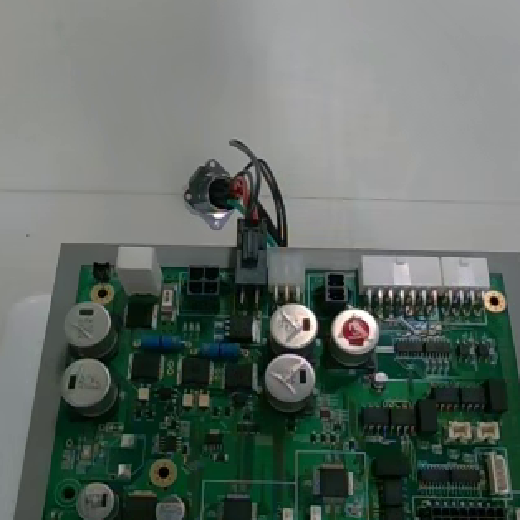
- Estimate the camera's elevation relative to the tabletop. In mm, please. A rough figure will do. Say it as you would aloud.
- three hundred seventy-five millimetres
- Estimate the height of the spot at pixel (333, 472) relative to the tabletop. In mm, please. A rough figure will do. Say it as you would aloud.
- one hundred thirty-eight millimetres
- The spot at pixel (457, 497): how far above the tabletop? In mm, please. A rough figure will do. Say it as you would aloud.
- one hundred thirty-six millimetres
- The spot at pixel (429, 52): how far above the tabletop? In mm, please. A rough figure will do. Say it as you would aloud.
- zero millimetres
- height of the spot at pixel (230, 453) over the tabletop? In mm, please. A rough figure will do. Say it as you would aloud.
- one hundred thirty-seven millimetres
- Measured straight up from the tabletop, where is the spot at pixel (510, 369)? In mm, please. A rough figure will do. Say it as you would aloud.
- one hundred thirty-eight millimetres
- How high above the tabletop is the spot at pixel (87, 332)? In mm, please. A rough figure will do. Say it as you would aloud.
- one hundred fifty-four millimetres
